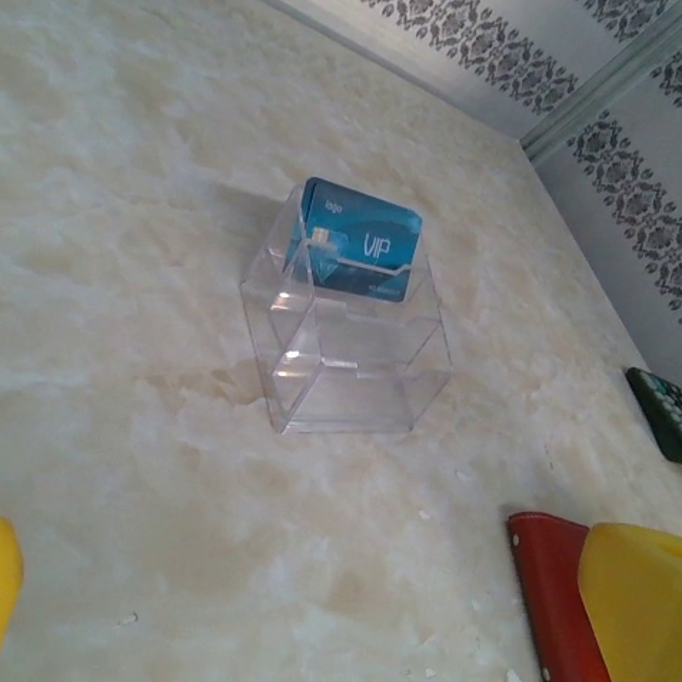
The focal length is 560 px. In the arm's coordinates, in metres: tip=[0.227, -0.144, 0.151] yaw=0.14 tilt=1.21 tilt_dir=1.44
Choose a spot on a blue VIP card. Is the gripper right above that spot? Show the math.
Blue VIP card: pixel (359, 242)
Spot straight below the gripper: (49, 661)
Error right in the picture ≈ 0.099 m
Error up in the picture ≈ 0.218 m
Picture right, in the arm's axes = (cos(yaw), sin(yaw)) = (cos(0.14), sin(0.14)) = (0.990, 0.140)
Picture up, in the arm's axes = (-sin(yaw), cos(yaw)) = (-0.140, 0.990)
Move = error right * picture right + error up * picture up = 0.099 * (0.990, 0.140) + 0.218 * (-0.140, 0.990) = (0.067, 0.230) m
Target = tip + move = (0.227, -0.144) + (0.067, 0.230) = (0.294, 0.086) m
Distance to move = sqrt(0.067^2 + 0.230^2) = 0.240 m
Lined up (within 0.02 m)? 0.240 >= 0.02, so no
